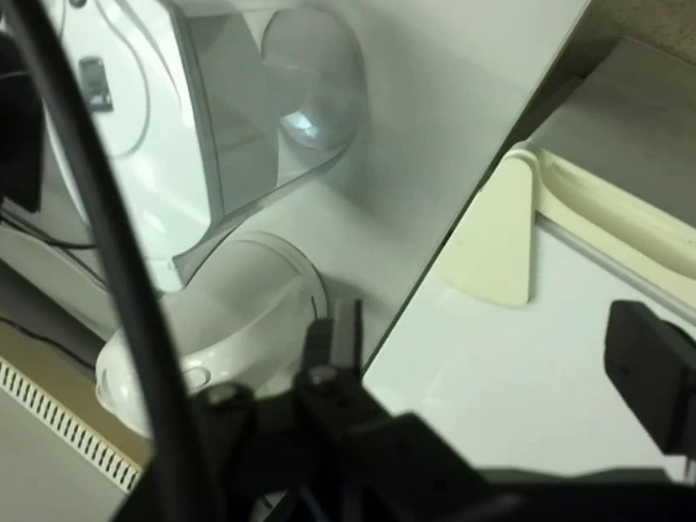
Is the gap between the camera and pixel 253,21 smaller than 100cm?
Answer: yes
Is the gap between the camera and pixel 463,33 smaller than 100cm?
Answer: yes
Is the gap between the camera and pixel 59,481 smaller than 40cm?
Answer: no
Is the gap between the camera and pixel 286,489 smaller than 6cm?
Answer: no
